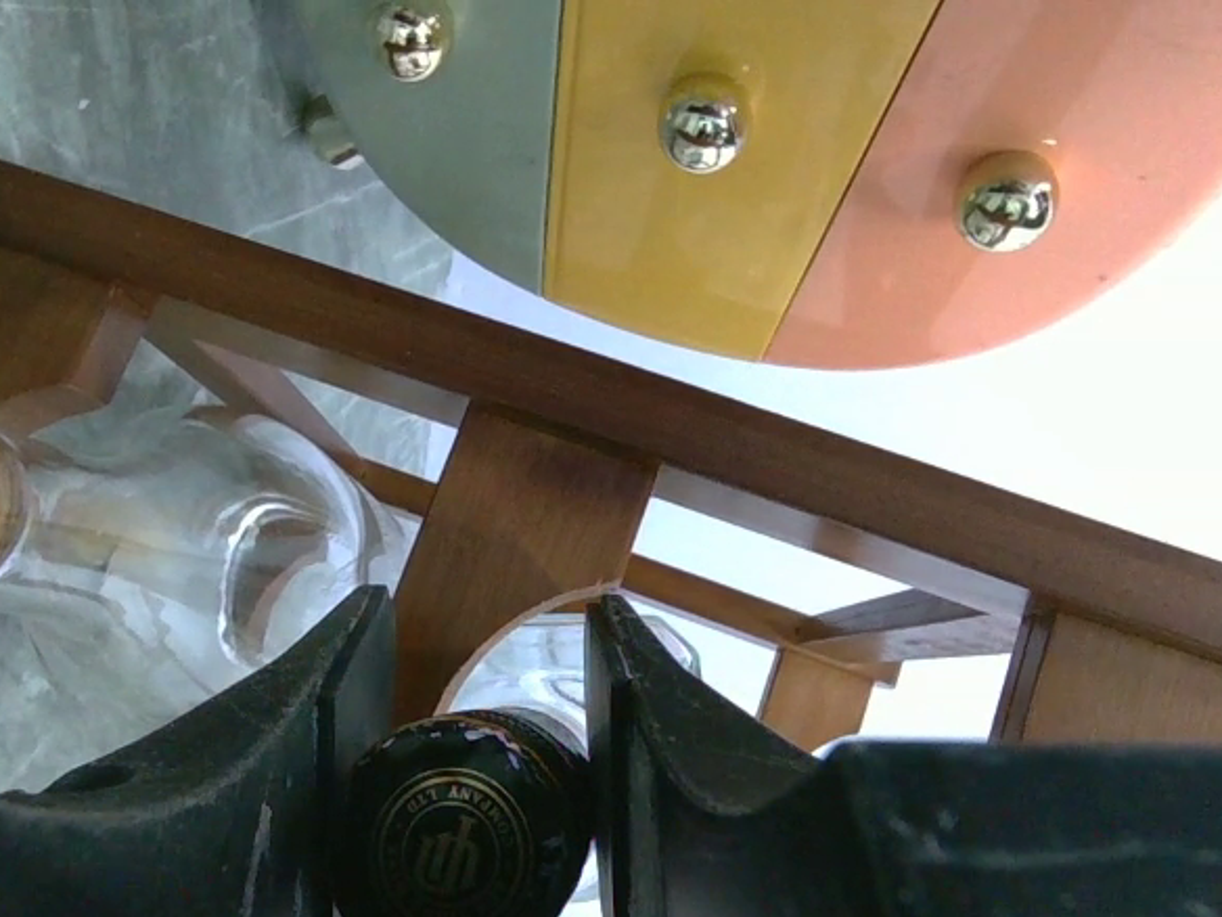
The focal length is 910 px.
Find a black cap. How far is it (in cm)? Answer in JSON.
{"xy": [461, 838], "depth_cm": 9.9}
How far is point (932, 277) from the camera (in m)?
0.248
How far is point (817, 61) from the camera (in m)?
0.202
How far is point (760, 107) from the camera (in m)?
0.216
